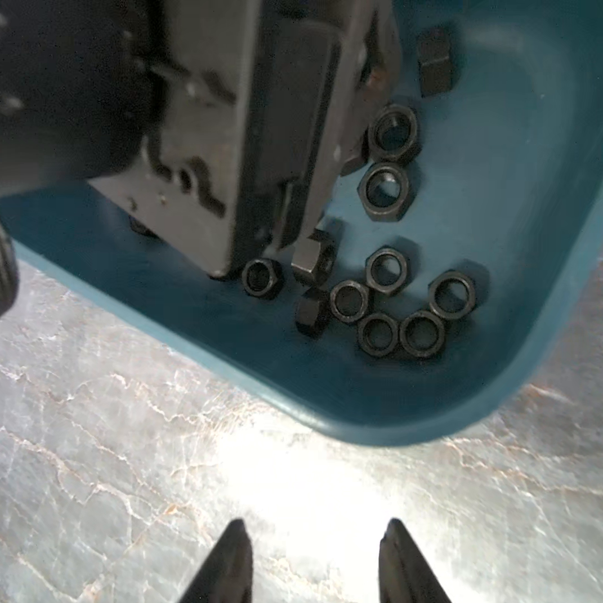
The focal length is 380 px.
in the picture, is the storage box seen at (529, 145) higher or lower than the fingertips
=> higher
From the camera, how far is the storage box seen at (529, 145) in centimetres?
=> 14.4
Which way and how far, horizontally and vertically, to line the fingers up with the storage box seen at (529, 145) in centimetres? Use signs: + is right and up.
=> [8.3, 8.2]
